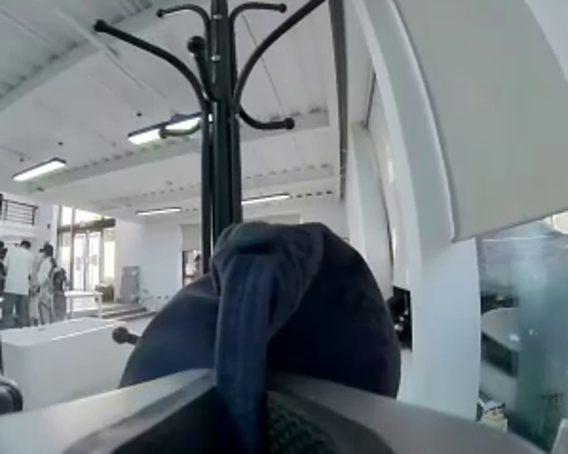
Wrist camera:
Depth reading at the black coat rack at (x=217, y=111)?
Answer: 0.39 meters
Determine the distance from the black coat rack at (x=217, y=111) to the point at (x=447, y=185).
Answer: 0.91 meters
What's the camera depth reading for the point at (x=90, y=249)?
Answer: 3.85 meters
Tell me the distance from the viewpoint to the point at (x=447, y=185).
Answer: 1.00 meters
